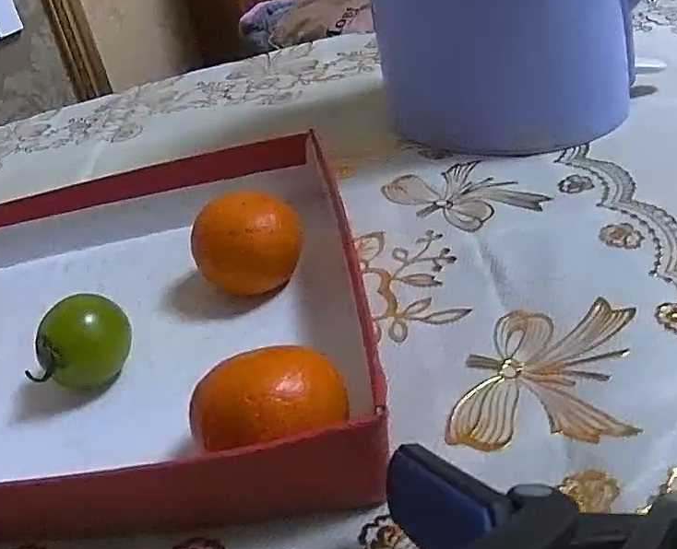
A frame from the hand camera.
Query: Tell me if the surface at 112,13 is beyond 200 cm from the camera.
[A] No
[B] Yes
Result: [A]
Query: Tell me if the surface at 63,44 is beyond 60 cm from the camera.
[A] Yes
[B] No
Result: [A]
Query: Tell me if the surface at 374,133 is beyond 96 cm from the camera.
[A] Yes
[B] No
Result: [B]
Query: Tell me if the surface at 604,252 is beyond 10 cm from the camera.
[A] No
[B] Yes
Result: [B]
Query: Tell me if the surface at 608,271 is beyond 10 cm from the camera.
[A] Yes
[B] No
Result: [A]
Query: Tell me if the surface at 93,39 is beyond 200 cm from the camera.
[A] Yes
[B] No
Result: [B]
